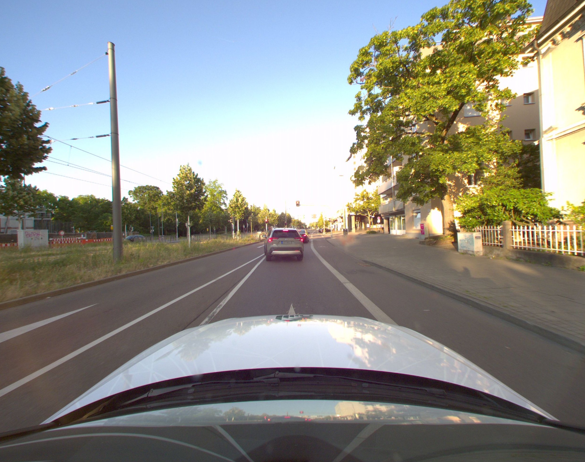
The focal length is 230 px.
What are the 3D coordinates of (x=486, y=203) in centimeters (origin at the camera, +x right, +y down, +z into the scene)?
(742, -105, 881)

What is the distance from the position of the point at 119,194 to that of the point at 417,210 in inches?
875

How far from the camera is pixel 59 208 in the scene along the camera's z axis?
6518 cm

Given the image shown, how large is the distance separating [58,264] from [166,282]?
492cm

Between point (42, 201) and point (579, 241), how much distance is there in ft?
102

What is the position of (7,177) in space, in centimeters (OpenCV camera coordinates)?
(-862, -160, 688)

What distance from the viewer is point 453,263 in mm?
8454

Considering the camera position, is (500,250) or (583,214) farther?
(500,250)

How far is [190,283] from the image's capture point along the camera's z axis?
264 inches

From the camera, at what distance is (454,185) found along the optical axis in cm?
1810

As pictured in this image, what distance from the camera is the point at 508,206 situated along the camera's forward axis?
8.37 metres

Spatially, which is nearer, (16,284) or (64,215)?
(16,284)

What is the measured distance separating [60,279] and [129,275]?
1683mm

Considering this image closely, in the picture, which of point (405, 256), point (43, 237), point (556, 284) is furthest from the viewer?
point (43, 237)

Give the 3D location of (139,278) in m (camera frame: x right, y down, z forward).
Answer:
(-5.07, 1.53, 7.58)

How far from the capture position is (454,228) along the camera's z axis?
1503cm

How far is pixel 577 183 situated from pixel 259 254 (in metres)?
15.1

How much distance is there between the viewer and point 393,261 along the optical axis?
9.93 metres

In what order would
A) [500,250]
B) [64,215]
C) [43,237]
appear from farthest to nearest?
[64,215]
[43,237]
[500,250]

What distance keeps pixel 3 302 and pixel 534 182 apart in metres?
22.2

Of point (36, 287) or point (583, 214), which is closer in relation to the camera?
point (36, 287)

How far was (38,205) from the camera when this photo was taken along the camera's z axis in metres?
18.6

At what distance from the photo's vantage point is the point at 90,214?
62004 mm
